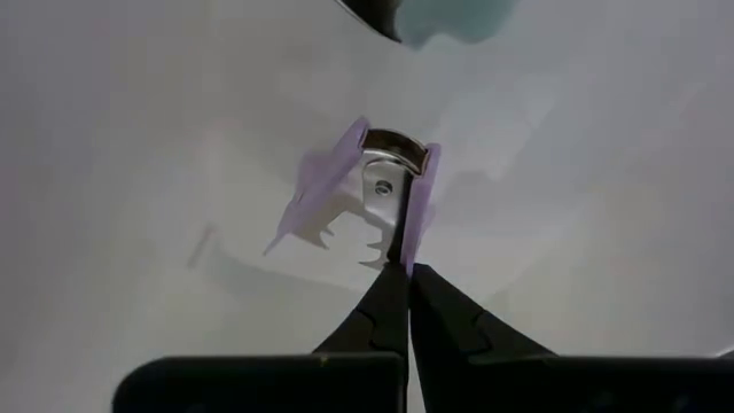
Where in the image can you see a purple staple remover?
(384, 196)

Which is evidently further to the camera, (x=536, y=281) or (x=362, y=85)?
(x=536, y=281)

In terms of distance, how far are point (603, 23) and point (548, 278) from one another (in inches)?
4.20

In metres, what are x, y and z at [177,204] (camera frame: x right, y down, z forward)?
(-0.072, -0.002, 0.139)

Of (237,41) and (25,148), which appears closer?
(237,41)

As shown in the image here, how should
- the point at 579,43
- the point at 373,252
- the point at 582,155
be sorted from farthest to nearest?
the point at 373,252 → the point at 582,155 → the point at 579,43

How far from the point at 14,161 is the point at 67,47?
0.166 feet

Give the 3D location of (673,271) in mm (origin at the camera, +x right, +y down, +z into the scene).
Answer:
(126, 25, 152)

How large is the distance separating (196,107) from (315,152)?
0.130ft

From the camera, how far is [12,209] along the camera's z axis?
5.36 inches

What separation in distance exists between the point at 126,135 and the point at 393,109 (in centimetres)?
9.0

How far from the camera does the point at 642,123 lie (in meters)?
0.107

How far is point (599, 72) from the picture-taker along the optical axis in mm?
99

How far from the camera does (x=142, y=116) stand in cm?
11.9

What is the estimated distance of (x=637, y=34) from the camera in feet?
0.300

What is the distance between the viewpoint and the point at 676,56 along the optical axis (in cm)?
9.4

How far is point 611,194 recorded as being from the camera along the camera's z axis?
0.416 feet

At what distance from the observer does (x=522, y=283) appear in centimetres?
16.6
